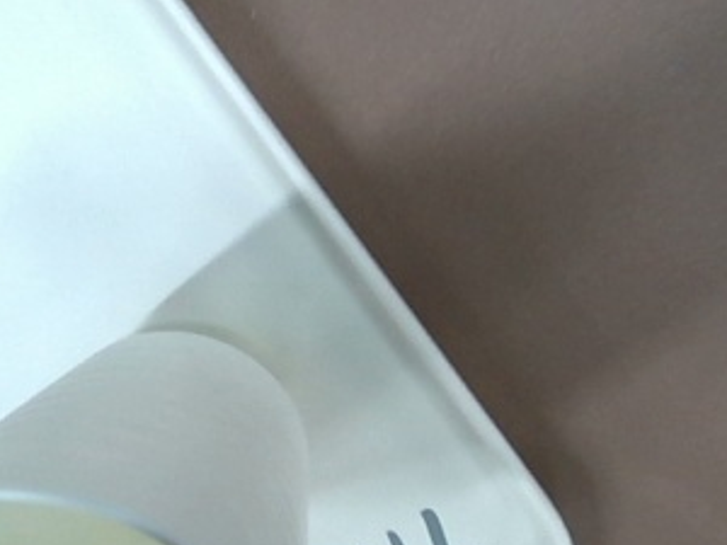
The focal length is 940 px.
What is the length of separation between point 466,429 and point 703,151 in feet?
0.26

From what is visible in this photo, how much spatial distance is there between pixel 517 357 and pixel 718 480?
56 mm

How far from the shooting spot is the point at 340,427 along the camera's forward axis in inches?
8.63

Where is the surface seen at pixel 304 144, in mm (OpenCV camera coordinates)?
(-13, -28, 207)

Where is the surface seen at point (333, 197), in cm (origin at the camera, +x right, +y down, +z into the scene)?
(-0.7, -1.7, 20.9)

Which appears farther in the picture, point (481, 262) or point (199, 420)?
point (481, 262)

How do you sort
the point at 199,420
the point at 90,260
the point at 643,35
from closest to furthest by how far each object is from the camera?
the point at 199,420 < the point at 643,35 < the point at 90,260

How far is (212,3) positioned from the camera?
0.659 feet

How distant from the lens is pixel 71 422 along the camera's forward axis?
5.93 inches

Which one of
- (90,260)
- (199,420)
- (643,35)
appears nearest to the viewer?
(199,420)

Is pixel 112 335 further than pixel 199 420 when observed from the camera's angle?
Yes

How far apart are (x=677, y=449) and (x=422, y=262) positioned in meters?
0.07

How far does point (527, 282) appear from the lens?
21.0 centimetres

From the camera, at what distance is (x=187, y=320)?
216 millimetres

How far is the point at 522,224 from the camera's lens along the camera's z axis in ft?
0.68

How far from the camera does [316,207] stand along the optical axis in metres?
0.20

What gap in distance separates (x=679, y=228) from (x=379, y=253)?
6.6 centimetres

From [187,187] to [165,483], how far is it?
84 millimetres

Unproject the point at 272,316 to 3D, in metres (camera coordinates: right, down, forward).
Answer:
(-0.021, 0.010, 0.213)

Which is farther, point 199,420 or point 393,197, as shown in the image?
point 393,197

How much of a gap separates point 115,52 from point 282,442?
90 mm

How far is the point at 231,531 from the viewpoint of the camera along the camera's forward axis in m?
0.14

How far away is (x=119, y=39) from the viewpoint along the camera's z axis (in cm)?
19.9
